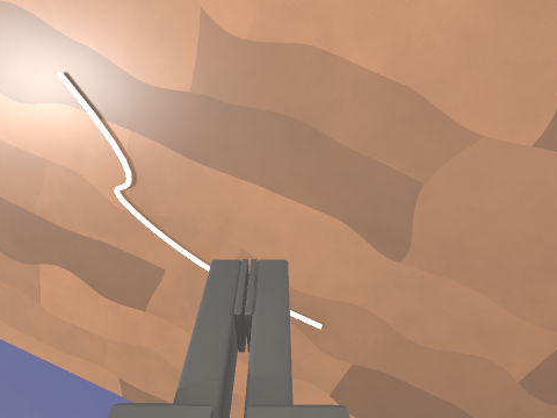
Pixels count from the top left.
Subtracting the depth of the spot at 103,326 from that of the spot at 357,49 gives -15.1 cm.
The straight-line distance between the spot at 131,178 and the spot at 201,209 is 6.8 cm.
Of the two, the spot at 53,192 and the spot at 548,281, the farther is the spot at 53,192.
